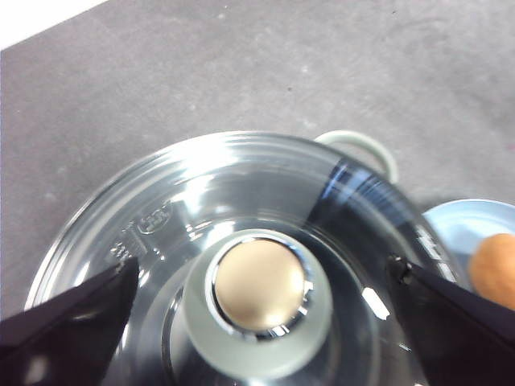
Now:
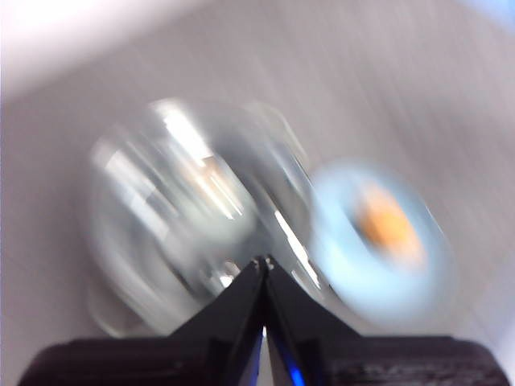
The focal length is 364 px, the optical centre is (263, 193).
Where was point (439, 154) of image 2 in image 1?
out of view
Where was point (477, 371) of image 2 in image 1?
on the gripper
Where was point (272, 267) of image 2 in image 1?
on the gripper
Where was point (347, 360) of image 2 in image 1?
on the gripper
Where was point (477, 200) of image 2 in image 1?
out of view
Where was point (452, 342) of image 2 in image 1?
on the gripper
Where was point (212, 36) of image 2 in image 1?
out of view
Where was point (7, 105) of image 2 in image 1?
out of view
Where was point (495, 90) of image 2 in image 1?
out of view
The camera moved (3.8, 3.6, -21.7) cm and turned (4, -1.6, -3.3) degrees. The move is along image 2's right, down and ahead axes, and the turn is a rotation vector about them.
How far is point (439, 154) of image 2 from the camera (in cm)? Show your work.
Same point in image 1: out of view, so can't triangulate
Depth by eye ≈ 66.8 cm
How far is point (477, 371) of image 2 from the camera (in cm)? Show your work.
Same point in image 1: it moves with the camera, so can't triangulate
Depth by eye ≈ 5.2 cm
